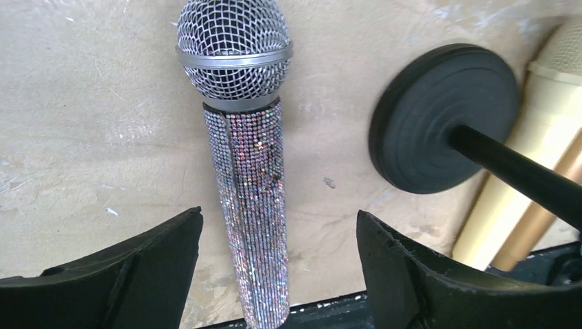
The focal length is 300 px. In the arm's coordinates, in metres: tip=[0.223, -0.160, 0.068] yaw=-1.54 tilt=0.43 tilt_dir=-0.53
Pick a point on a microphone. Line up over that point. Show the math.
Microphone: pixel (235, 46)
Going straight down, the gripper lands at: (274, 198)
Error right in the picture ~ -0.015 m
Error up in the picture ~ 0.079 m
Picture right, in the arm's axes = (cos(yaw), sin(yaw)) = (cos(-1.54), sin(-1.54)) = (0.031, -1.000)
Picture up, in the arm's axes = (-sin(yaw), cos(yaw)) = (1.000, 0.031)
Move = error right * picture right + error up * picture up = -0.015 * (0.031, -1.000) + 0.079 * (1.000, 0.031) = (0.079, 0.017) m
Goal = tip + move = (0.223, -0.160) + (0.079, 0.017) = (0.302, -0.143) m
Length of the move = sqrt(0.079**2 + 0.017**2) = 0.081 m
Lined up before the move (within 0.02 m)? 0.081 >= 0.02, so no
